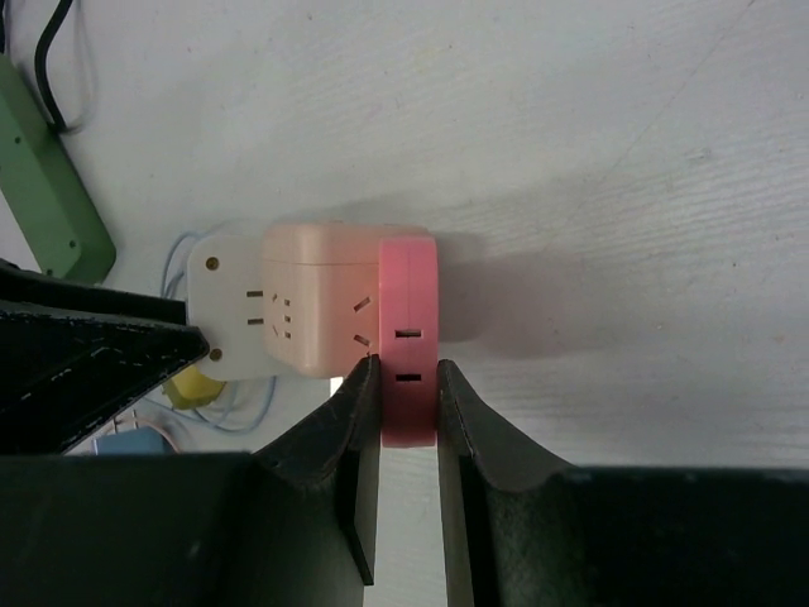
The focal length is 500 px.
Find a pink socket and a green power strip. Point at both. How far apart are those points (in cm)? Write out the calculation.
Pink socket: at (408, 258), depth ~ 14.6 cm
Green power strip: at (68, 239), depth ~ 35.7 cm
Offset in the image plane ~ 25.2 cm
Depth offset = 35.7 - 14.6 = 21.1 cm
Distance = sqrt(offset in the image plane**2 + depth offset**2) = sqrt(25.2**2 + 21.1**2) = 32.9 cm
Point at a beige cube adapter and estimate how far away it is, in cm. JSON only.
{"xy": [321, 266], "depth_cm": 17.4}
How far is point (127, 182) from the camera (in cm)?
36.6
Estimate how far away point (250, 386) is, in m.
0.30
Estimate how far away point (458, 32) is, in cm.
21.7
